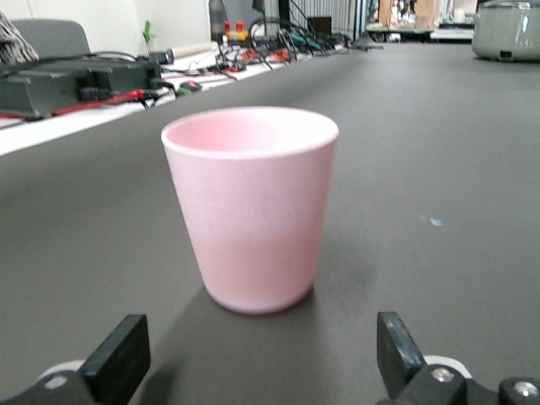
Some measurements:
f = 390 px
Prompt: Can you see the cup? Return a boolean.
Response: True

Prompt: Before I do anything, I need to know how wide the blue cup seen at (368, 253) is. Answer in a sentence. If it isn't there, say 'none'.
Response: none

